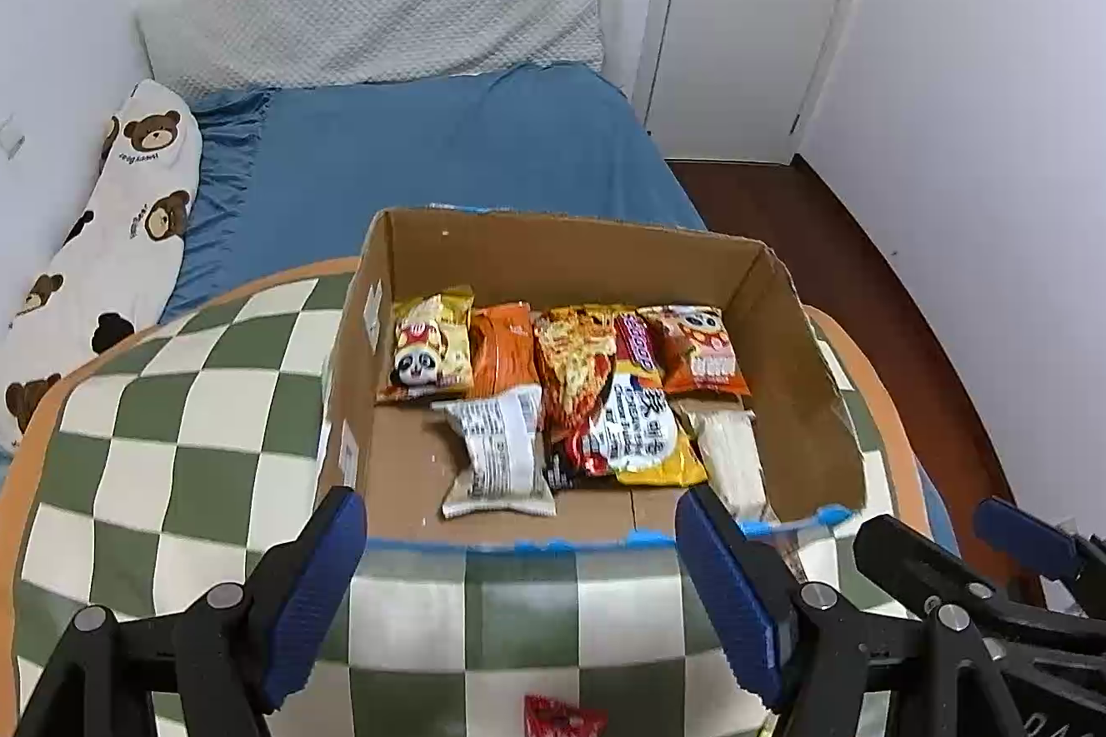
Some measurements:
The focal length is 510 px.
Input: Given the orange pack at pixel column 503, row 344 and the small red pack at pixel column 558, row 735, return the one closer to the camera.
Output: small red pack
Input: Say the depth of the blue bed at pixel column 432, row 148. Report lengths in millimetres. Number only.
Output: 1212
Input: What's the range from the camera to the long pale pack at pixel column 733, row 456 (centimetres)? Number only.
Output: 36.9
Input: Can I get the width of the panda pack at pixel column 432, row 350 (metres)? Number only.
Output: 0.057
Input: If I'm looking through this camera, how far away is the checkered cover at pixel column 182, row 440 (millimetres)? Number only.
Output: 352
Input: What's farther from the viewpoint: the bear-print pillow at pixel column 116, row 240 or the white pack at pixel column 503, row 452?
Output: bear-print pillow
